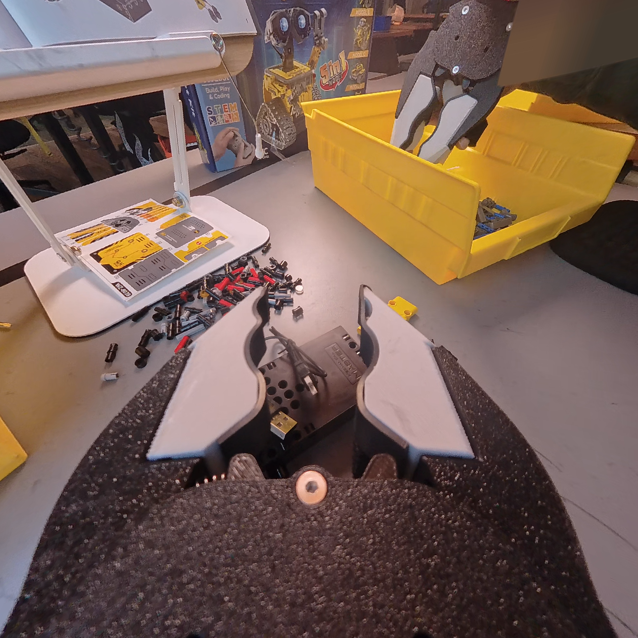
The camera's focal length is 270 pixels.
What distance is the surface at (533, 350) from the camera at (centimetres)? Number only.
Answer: 21.8
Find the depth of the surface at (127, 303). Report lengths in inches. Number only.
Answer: 9.8
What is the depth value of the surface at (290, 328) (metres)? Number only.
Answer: 0.235
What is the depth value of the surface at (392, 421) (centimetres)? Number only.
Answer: 7.0
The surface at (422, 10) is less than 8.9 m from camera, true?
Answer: yep
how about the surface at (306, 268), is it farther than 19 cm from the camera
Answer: yep
